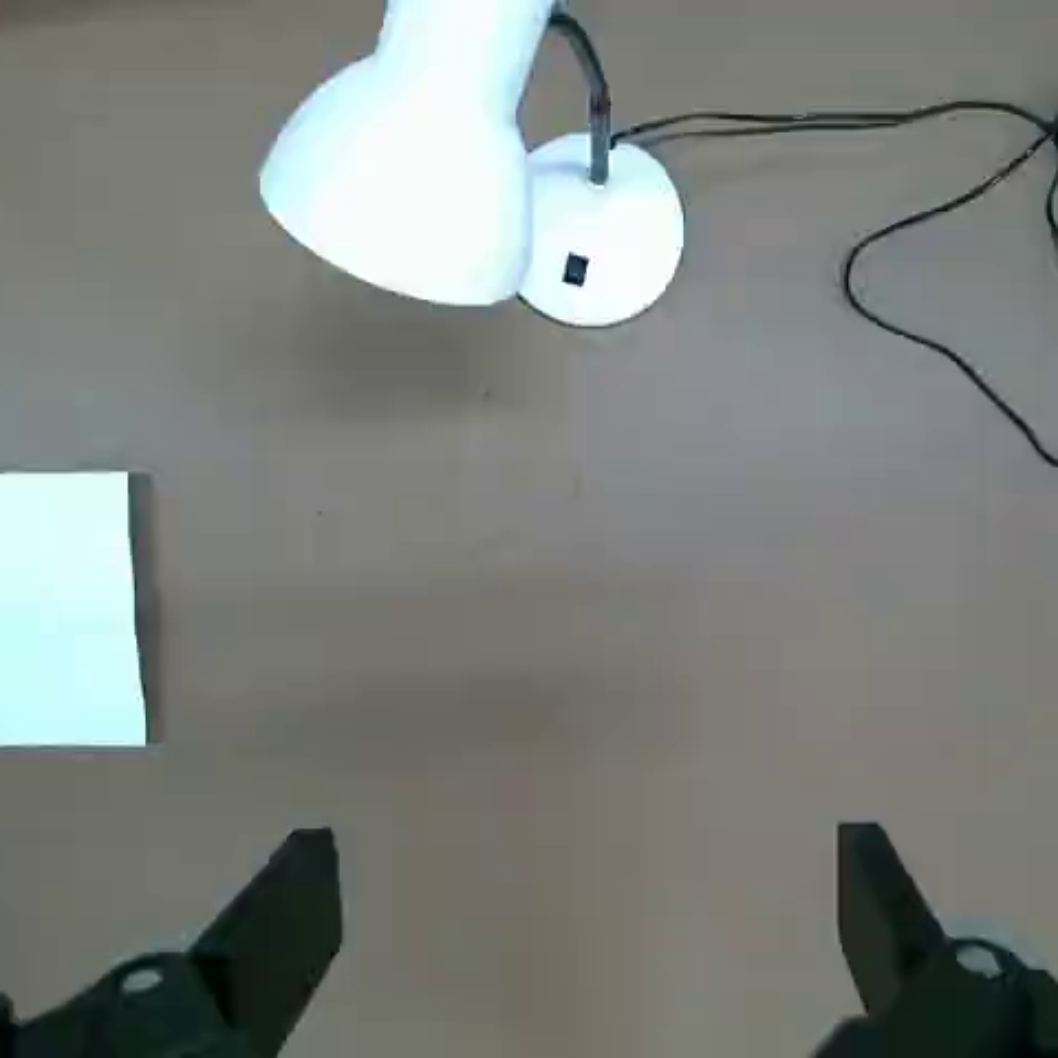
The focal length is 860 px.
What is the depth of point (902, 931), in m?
0.10
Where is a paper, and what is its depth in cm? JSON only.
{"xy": [34, 567], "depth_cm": 64.6}
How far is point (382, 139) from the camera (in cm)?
31.9
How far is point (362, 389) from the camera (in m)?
0.65
